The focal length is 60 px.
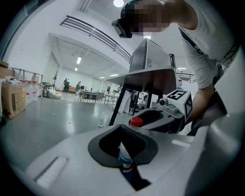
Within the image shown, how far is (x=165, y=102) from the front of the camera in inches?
6.53

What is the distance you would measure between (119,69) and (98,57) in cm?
191.0

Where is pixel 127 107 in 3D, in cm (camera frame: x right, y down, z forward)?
(26.4, 40.9, 207.8)

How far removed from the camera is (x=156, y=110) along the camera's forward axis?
17.9 centimetres

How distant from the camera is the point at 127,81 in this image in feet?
1.764

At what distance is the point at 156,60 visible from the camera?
2.224 feet

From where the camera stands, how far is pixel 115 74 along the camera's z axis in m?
5.213

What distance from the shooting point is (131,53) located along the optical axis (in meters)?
4.131

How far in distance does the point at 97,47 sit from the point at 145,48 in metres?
2.759

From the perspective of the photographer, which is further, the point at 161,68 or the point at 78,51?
the point at 78,51

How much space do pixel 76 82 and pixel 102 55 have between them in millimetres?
5092

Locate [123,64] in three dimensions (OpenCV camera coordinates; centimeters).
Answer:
(14.2, -204.7, 337.0)

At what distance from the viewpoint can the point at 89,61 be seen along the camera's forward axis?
3.591 m

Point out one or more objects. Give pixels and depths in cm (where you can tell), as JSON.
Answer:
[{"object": "cardboard box", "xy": [13, 100]}, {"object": "floor", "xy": [50, 119]}, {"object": "dark metal stand", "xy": [149, 73], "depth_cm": 28.3}, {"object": "lone bottle", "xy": [102, 120], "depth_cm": 89.5}]

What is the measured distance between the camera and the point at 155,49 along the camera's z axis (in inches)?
20.13

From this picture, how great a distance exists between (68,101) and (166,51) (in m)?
2.838

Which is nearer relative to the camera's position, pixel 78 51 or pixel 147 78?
pixel 147 78
